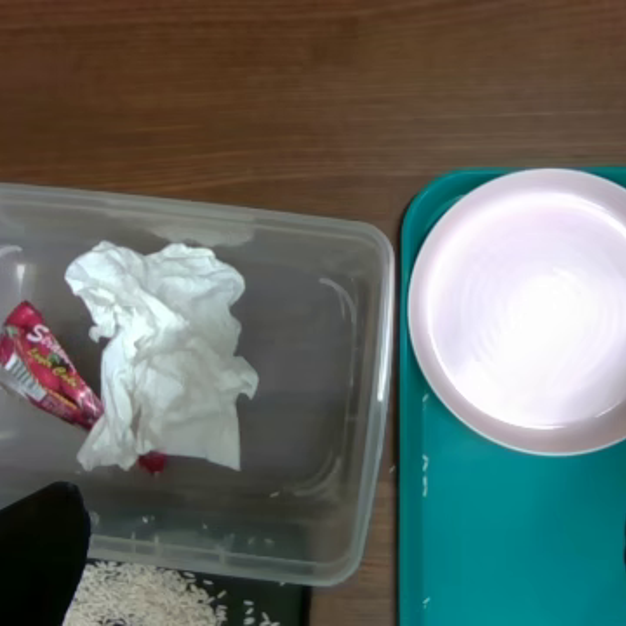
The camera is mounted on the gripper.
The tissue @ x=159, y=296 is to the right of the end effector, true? no
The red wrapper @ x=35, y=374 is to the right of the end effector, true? no
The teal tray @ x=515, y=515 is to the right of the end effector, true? yes
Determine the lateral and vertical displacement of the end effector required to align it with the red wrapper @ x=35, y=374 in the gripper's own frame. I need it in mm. 203mm to the left; 117mm down
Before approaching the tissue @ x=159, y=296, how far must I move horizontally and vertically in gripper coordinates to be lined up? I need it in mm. 124mm to the left; 72mm down
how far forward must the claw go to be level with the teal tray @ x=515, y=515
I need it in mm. 206mm
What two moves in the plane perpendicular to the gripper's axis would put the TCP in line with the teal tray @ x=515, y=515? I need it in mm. 103mm to the right; 211mm down
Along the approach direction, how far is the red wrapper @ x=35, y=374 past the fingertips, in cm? 22.8cm
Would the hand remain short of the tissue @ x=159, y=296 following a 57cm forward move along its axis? no
